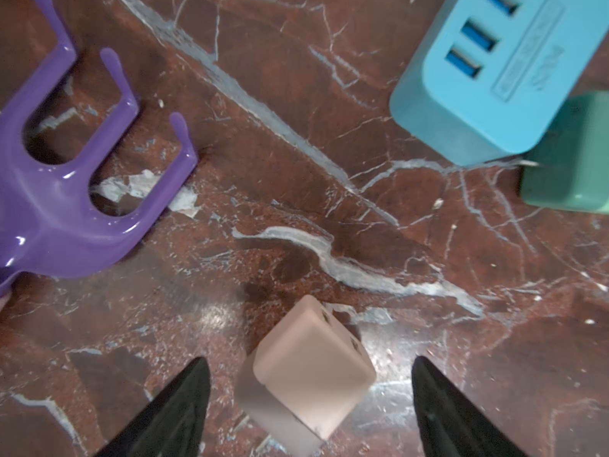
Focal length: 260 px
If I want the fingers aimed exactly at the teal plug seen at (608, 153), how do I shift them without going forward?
right: 4.4 in and up: 2.6 in

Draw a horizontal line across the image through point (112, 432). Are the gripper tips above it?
yes

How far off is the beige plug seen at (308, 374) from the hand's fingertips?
0.3 in

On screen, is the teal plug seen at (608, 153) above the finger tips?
yes

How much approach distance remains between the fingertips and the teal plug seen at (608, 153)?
1.3 in

